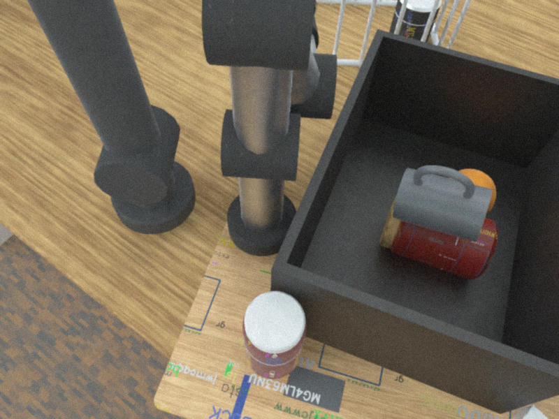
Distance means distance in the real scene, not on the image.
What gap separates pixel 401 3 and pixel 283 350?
0.632m

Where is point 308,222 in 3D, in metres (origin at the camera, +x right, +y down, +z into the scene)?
(0.034, 0.015, 0.540)

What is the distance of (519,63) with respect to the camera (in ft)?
2.902

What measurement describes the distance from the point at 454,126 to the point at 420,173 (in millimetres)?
258

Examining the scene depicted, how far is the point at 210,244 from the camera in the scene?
2.187ft

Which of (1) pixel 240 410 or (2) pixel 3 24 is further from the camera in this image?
(2) pixel 3 24

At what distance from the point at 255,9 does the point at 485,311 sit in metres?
0.496

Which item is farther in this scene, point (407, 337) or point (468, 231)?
point (468, 231)

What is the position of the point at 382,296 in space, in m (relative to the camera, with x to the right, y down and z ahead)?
(0.139, 0.118, 0.629)

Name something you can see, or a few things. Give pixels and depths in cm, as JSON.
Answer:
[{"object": "jar", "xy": [274, 334], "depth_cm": 46.9}, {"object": "mug", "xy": [442, 202], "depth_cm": 53.2}]

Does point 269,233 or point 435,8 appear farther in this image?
point 435,8

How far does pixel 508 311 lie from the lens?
0.616m

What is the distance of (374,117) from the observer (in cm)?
78.5

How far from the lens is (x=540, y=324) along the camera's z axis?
512 mm

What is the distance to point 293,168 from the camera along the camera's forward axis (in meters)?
0.496

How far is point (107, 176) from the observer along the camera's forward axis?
56.5 cm

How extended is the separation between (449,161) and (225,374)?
0.477 metres

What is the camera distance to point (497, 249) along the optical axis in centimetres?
67.2
